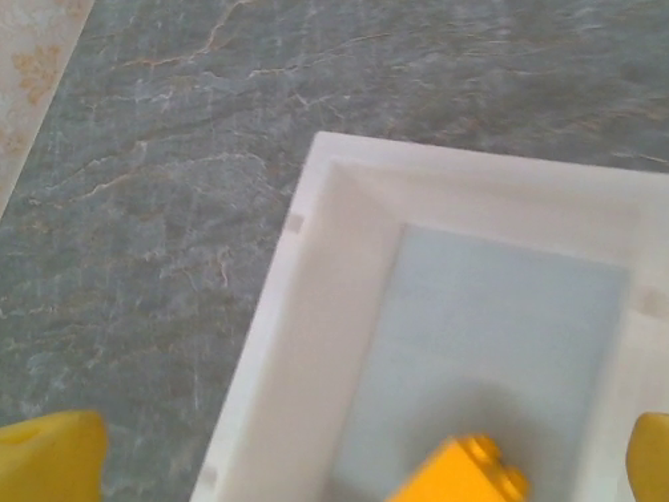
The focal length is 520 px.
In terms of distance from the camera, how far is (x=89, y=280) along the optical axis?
1.125ft

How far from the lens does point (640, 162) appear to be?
207mm

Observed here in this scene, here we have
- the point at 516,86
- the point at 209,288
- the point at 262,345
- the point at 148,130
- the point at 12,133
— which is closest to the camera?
the point at 262,345

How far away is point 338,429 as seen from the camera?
232 mm

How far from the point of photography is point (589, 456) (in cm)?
12.5

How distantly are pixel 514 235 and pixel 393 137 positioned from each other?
9.2cm

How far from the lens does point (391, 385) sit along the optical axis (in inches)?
9.05

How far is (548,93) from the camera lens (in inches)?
9.17

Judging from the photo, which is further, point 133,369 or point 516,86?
point 133,369

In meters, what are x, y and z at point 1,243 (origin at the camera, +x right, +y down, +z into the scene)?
(-0.246, -0.006, 0.398)

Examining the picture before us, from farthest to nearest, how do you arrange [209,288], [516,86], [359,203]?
[209,288] > [516,86] > [359,203]

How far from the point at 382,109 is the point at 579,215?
148 millimetres

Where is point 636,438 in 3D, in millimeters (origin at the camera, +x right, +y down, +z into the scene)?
(54, 34, 89)

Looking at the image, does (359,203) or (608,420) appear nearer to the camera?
(608,420)

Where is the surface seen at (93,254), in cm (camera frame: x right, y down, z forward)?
(-15.7, 0.2, 34.8)

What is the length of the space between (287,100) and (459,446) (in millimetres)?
213

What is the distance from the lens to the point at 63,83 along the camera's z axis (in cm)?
41.9

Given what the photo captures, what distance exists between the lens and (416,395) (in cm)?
22.4

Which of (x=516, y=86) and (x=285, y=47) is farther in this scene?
(x=285, y=47)

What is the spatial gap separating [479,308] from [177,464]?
0.176 m

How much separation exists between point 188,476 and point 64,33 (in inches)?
16.95

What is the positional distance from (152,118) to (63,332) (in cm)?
15.1

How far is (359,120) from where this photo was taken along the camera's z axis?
278 millimetres
